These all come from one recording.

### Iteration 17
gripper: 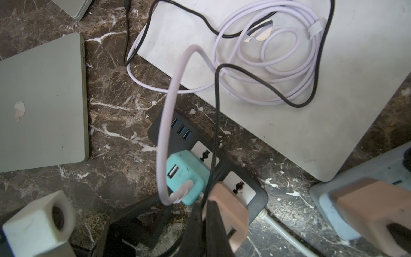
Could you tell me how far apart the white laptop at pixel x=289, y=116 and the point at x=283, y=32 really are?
9.4 cm.

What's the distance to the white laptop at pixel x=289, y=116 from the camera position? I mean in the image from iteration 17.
16.6 cm.


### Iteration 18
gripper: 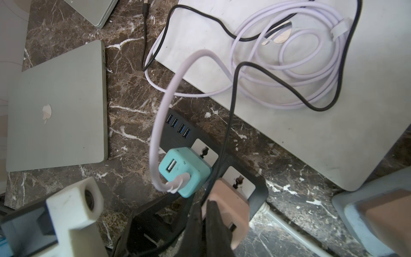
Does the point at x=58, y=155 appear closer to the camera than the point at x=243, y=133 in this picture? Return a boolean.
False


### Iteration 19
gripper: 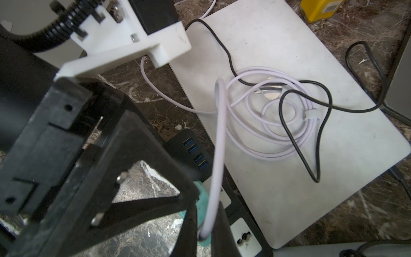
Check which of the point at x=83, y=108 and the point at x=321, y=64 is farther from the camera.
The point at x=321, y=64.

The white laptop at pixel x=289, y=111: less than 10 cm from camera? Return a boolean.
False

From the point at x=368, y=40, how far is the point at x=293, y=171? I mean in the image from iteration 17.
15.4 cm.

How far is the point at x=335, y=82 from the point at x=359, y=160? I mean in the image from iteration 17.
8.5 cm.


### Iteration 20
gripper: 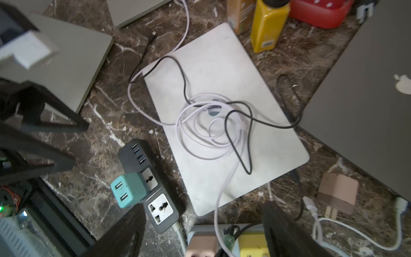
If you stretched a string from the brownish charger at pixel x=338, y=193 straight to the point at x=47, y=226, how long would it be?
52.7 cm.


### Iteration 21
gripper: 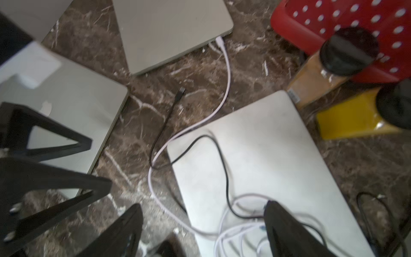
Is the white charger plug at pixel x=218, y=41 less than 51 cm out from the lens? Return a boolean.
True


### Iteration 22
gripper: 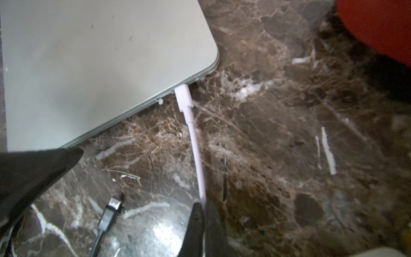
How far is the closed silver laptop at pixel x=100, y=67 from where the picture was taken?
11.8 cm.

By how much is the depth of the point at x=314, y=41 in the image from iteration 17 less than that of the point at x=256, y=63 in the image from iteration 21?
9.4 cm.

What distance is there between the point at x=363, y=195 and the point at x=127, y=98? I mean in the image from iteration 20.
46.8 cm.

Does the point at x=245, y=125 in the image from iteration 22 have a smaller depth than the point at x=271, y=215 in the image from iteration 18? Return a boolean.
True

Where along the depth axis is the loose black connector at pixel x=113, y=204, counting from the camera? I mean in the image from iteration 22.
11.3 cm.

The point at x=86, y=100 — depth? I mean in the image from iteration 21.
28.0 cm.

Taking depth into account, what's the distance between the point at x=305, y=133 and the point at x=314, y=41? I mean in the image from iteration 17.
9.6 cm.

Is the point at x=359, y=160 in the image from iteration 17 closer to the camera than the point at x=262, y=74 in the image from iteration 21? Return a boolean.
True

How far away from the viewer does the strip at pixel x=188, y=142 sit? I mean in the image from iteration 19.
17.2 cm.

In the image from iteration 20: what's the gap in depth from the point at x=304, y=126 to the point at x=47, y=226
4.7 cm.

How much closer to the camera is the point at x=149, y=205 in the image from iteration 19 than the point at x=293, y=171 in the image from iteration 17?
8.1 cm.

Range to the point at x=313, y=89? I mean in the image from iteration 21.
17.7 cm.

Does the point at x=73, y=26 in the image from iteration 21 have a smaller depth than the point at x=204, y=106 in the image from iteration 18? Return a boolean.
False

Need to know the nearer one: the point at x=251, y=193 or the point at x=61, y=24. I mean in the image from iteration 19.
The point at x=61, y=24.

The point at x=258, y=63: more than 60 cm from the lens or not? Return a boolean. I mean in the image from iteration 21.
False

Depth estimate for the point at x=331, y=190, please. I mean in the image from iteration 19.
17.1 cm.

